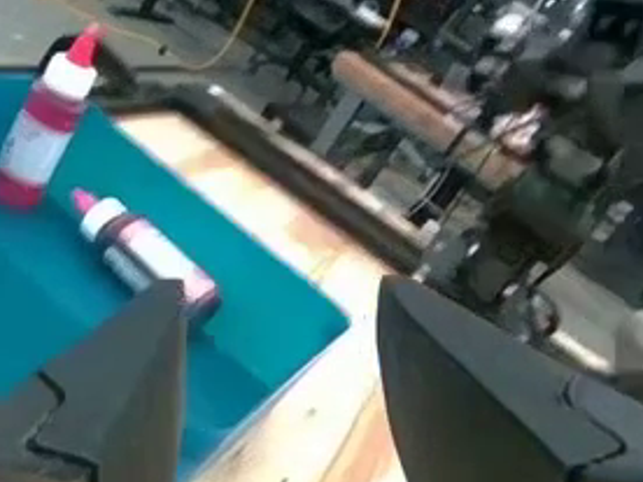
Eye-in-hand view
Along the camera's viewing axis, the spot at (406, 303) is 0.10 metres out.
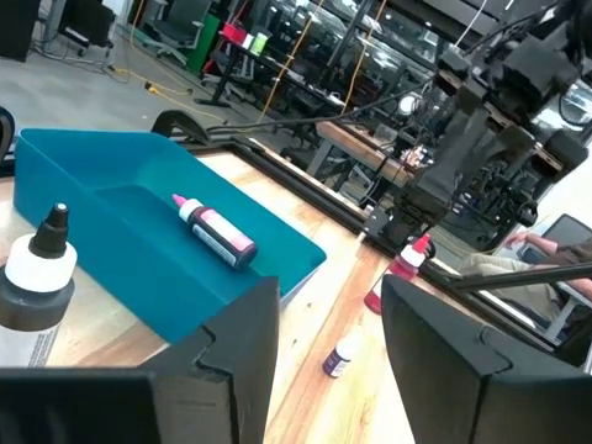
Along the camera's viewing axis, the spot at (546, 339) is 0.72 metres out.
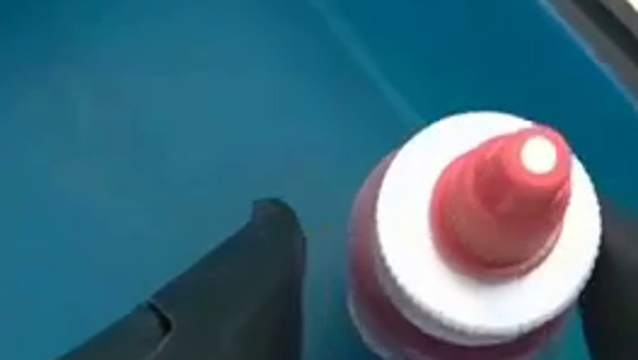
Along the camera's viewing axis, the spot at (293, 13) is 0.21 metres out.
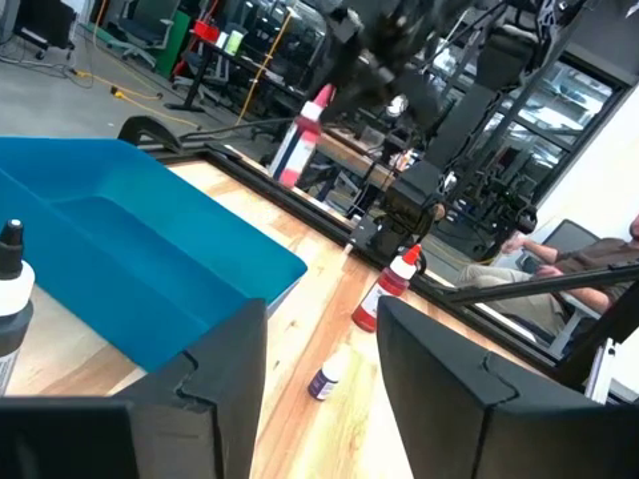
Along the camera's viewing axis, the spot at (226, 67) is 3.83 metres out.
